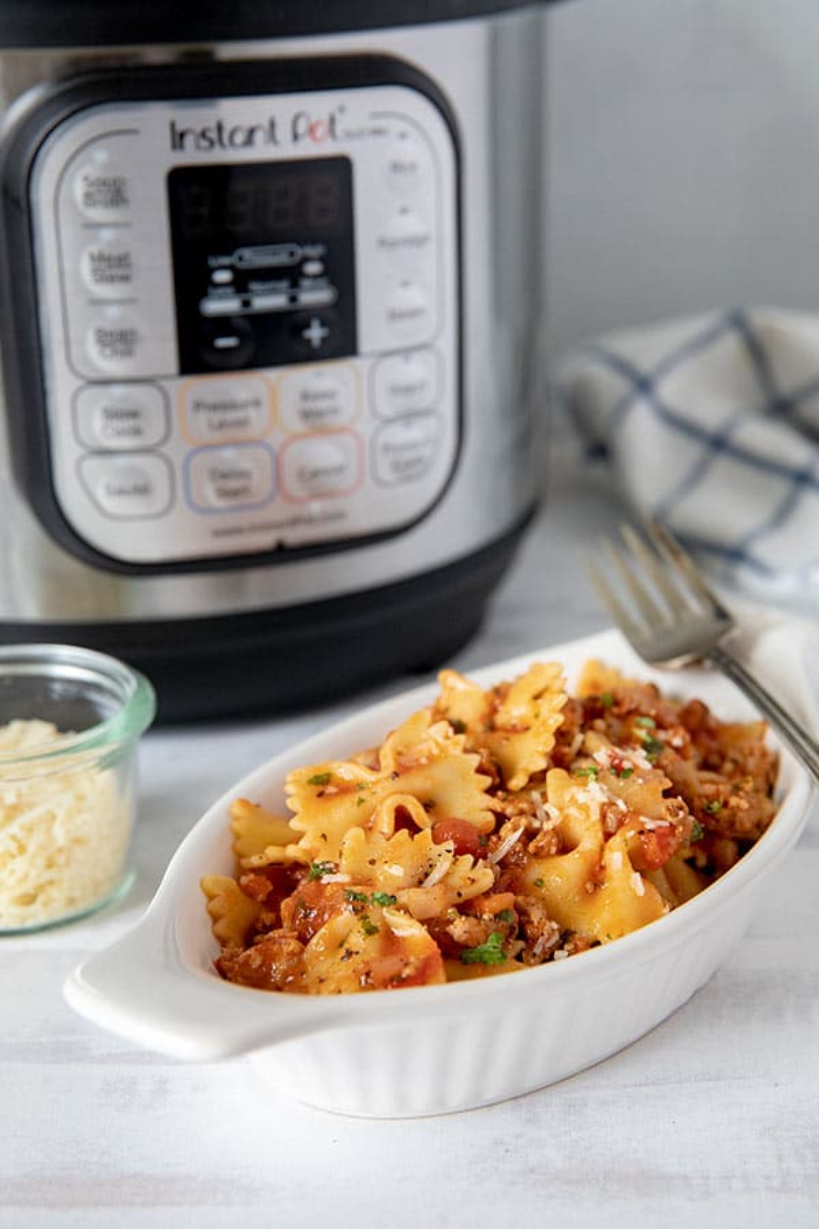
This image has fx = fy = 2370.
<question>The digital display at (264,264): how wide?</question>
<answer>roughly 6.1 centimeters</answer>
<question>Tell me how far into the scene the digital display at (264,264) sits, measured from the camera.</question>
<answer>roughly 71.7 centimeters</answer>
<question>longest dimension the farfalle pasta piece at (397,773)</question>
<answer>roughly 5.1 centimeters</answer>
